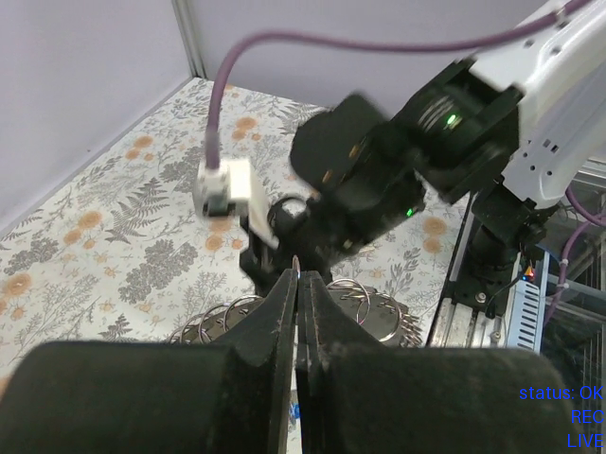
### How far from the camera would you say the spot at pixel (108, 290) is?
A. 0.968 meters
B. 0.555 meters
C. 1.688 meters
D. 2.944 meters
B

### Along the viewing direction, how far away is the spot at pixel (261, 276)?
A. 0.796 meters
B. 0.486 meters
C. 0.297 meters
C

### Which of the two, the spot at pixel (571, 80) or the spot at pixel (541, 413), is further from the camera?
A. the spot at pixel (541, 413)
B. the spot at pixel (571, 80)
B

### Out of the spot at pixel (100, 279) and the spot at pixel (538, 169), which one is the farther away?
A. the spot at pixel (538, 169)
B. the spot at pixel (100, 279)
B

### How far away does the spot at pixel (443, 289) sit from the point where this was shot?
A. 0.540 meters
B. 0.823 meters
A

